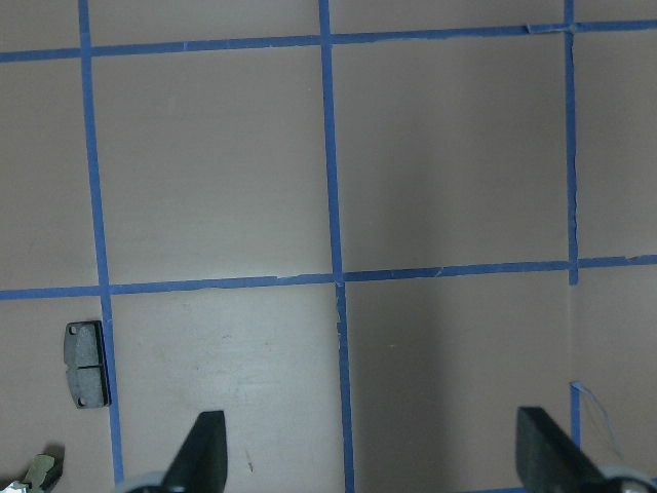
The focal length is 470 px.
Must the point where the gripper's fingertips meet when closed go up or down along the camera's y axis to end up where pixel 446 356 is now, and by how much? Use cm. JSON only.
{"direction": "down", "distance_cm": 5.8}

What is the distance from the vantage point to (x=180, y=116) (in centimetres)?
47.7

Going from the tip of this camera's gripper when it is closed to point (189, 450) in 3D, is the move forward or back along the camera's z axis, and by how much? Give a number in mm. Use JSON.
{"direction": "back", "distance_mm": 40}

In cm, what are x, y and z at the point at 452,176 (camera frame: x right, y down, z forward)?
(12.2, -7.1, 48.5)

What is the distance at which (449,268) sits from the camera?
49.0 cm

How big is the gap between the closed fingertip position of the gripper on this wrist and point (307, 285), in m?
0.33

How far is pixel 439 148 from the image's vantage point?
483mm

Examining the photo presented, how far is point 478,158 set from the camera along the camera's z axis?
0.48 m

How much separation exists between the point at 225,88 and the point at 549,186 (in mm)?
344

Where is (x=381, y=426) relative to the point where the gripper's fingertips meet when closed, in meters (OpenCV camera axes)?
(0.039, 0.132, 0.338)

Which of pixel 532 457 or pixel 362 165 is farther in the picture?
pixel 362 165

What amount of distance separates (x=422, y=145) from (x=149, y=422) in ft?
1.32

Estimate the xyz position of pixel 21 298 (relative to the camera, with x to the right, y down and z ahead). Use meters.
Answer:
(-0.320, 0.054, 0.485)

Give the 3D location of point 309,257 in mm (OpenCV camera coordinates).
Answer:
(-24, 12, 487)

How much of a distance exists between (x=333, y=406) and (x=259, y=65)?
1.171ft

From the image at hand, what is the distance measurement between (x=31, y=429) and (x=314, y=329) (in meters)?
0.31

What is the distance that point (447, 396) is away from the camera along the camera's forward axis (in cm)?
49.8

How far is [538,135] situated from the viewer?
48.3 cm

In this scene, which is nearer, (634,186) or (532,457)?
(532,457)

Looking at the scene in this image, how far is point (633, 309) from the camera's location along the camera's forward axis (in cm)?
49.5

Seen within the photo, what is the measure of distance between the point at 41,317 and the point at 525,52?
0.56 m

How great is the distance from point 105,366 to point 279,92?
331mm

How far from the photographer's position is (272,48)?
475 millimetres

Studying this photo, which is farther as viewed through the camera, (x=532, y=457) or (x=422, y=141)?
(x=422, y=141)

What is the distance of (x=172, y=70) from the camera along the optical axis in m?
0.47
